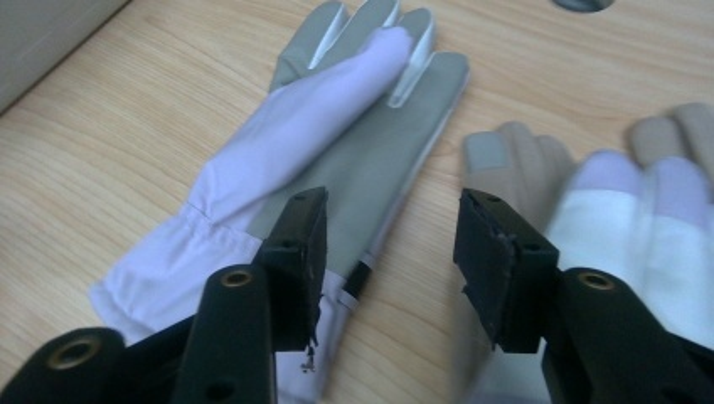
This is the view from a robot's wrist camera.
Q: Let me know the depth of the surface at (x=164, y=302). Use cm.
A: 15.3 cm
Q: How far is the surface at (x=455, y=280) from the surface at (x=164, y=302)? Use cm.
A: 13.5 cm
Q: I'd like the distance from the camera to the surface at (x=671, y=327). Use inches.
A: 4.4 in
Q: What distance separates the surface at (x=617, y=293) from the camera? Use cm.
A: 6.2 cm
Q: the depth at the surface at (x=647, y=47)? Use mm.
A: 236 mm
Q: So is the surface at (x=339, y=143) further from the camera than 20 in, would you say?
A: no
